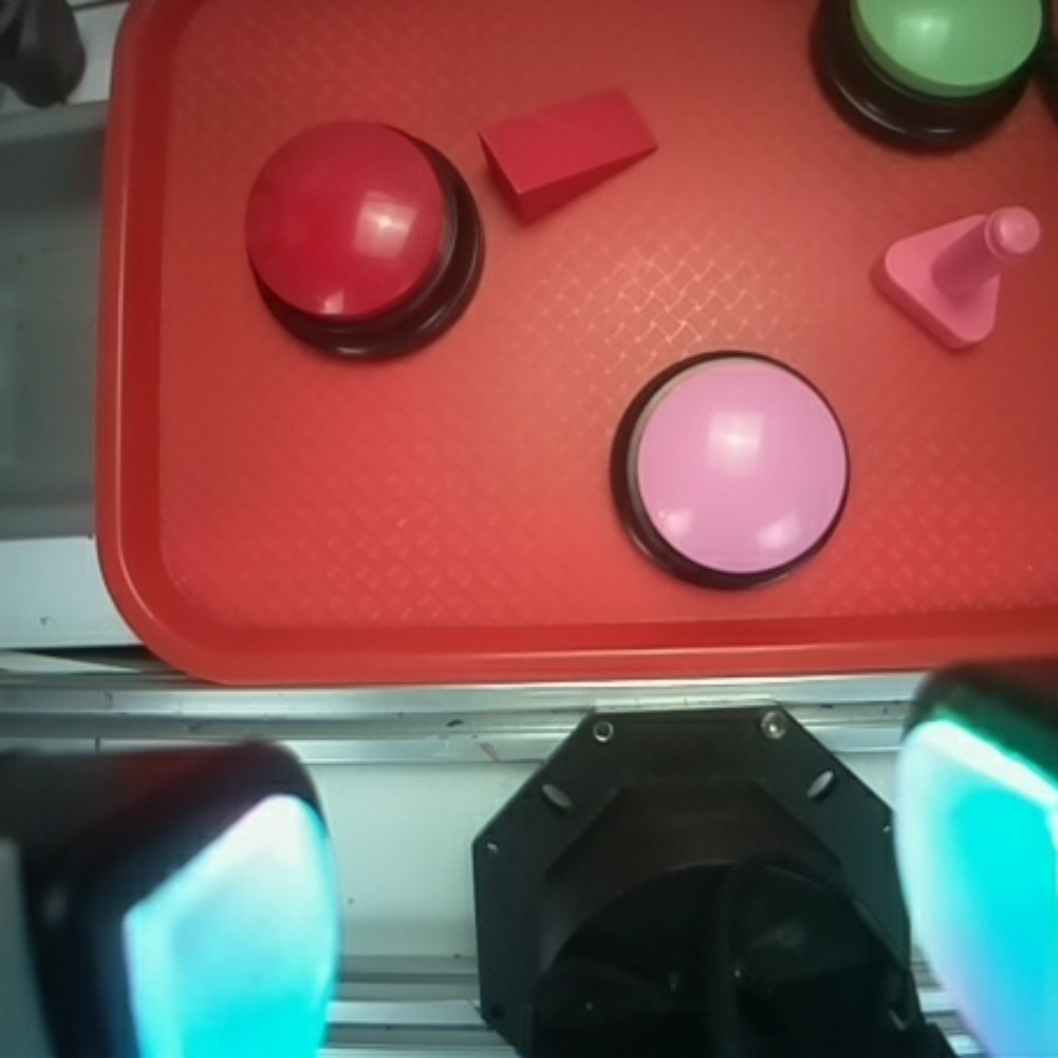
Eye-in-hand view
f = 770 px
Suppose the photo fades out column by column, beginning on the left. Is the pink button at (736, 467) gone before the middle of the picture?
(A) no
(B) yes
A
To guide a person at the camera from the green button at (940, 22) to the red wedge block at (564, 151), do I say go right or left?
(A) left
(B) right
A
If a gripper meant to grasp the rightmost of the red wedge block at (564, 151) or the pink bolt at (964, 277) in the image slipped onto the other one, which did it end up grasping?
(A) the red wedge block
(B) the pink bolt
A
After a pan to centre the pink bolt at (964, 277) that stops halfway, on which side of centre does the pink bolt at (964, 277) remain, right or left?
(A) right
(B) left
A
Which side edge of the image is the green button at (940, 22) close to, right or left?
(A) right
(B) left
A
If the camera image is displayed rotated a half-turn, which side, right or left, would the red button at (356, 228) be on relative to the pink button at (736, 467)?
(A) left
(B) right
B
